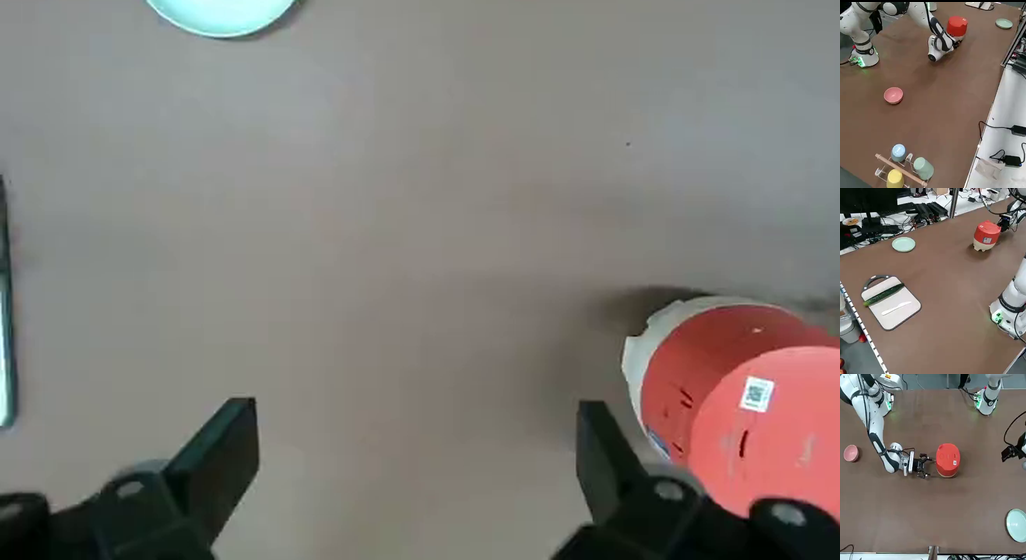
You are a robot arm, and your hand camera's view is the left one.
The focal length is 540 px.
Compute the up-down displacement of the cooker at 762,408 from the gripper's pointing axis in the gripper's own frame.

11.8 cm down

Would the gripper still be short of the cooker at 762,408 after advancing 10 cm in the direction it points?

yep

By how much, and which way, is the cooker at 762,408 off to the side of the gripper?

24.6 cm right

